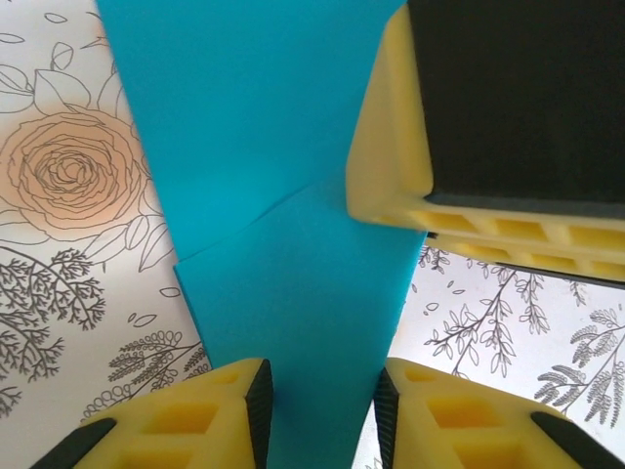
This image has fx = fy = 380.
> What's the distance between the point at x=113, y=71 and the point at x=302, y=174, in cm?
7.4 centimeters
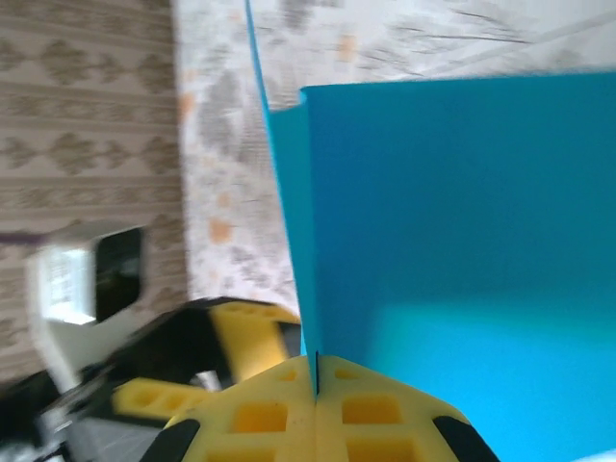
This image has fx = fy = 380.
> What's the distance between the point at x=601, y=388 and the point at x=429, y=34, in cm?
17.5 centimeters
